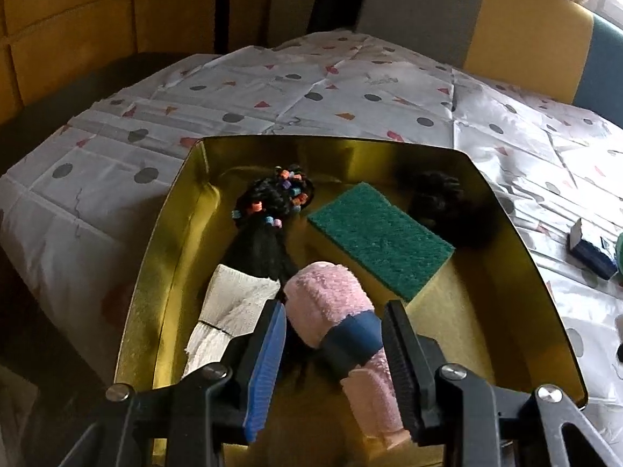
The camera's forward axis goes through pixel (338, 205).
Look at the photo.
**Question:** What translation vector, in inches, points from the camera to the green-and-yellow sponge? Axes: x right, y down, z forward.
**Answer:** (1.5, 0.5, 9.8)

